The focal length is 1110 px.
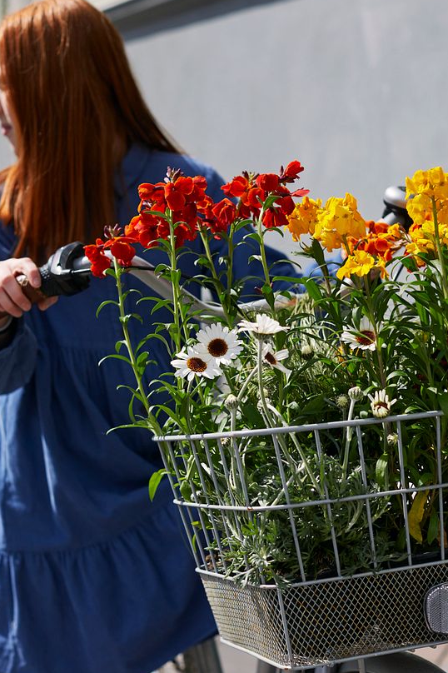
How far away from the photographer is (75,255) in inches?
62.2

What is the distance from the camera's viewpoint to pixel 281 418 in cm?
124

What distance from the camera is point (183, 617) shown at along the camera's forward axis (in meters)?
2.09

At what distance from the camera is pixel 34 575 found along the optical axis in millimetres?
2023

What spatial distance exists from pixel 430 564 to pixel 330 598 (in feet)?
0.40

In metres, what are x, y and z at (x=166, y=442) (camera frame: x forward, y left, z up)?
(1.35, 0.07, -0.13)

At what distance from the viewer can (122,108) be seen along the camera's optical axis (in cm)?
210

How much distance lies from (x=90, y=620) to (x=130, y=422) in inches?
14.4

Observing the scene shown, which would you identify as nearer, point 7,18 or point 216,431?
point 216,431

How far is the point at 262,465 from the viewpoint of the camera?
127cm

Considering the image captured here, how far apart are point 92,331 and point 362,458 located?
36.3 inches

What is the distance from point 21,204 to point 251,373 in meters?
0.89

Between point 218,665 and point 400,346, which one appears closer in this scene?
point 400,346

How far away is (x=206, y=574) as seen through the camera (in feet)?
4.58

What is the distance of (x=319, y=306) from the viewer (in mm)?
1363

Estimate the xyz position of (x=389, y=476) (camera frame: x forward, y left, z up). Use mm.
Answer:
(1251, -187, -159)

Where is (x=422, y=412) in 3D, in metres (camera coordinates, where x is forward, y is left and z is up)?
(1.22, -0.22, -0.08)

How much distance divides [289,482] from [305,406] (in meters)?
0.11

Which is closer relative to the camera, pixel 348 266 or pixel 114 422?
pixel 348 266

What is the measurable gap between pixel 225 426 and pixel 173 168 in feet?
2.94

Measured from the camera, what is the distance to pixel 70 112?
2.01m
